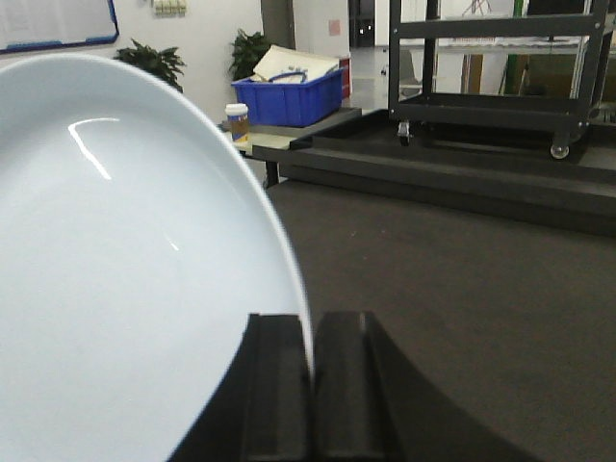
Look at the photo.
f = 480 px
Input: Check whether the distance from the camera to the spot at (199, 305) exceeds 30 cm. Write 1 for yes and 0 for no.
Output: 0
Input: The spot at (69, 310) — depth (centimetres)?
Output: 16.9 cm
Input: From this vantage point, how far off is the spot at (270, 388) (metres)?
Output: 0.085 m
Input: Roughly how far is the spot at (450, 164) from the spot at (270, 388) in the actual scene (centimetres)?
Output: 124.1 cm
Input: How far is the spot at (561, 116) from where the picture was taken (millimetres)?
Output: 1447 mm
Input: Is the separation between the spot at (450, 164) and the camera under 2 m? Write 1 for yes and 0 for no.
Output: 1
